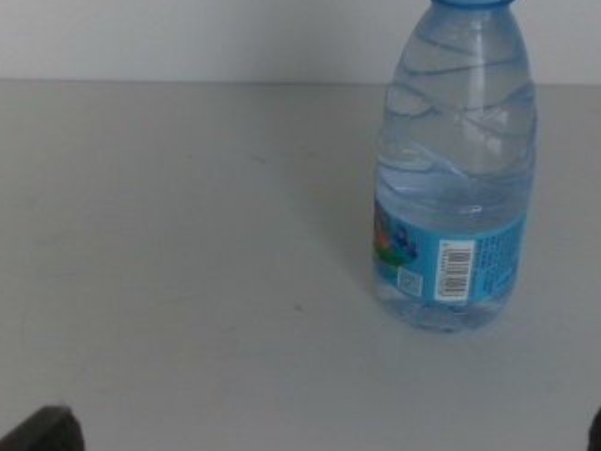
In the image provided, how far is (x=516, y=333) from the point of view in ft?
1.184

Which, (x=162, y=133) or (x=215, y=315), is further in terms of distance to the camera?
(x=162, y=133)

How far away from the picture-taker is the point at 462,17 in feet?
0.946

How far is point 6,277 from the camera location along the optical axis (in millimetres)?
401

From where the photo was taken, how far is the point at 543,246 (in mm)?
407

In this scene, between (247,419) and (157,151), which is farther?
(157,151)

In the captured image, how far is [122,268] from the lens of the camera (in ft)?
1.328

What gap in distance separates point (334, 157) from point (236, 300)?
0.442 ft

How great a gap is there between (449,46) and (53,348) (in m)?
0.213

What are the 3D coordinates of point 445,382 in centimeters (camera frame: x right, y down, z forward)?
(6.0, 6.5, 34.1)

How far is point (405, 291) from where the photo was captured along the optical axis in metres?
0.340

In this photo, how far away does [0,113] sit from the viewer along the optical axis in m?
0.530

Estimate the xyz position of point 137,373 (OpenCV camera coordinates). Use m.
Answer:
(-0.070, 0.063, 0.350)

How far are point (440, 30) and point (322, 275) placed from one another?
0.472 ft

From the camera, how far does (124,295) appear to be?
38.9 cm

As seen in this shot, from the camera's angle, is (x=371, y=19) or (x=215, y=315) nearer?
(x=215, y=315)

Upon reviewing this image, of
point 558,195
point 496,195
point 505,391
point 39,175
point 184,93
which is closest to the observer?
point 496,195

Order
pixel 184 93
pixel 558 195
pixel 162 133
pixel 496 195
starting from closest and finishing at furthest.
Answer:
pixel 496 195 → pixel 558 195 → pixel 162 133 → pixel 184 93

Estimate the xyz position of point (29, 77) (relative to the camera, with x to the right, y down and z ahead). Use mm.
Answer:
(-187, -102, 571)

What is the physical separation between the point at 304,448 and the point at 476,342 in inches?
3.63

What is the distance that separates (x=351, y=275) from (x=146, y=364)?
0.107 metres

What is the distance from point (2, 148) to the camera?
1.629ft

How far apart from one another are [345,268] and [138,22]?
0.246m
